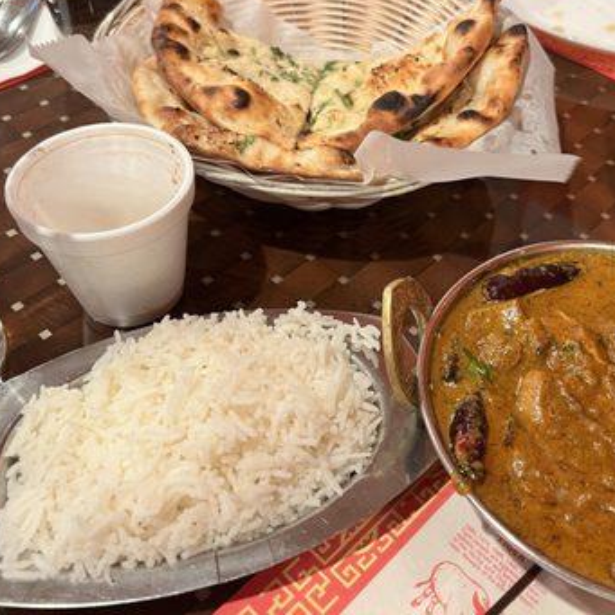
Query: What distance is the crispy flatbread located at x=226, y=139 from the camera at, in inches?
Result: 22.1 inches
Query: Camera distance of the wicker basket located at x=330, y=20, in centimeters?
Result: 71.2 centimeters
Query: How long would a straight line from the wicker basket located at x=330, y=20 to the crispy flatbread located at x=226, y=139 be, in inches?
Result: 7.1 inches
